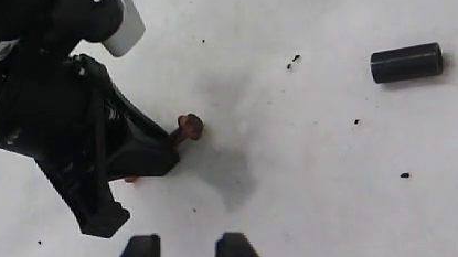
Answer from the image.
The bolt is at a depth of 14.5 in.
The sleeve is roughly 0.7 in across.
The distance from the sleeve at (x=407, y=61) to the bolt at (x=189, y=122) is 5.6 in.
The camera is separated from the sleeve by 11.6 in.
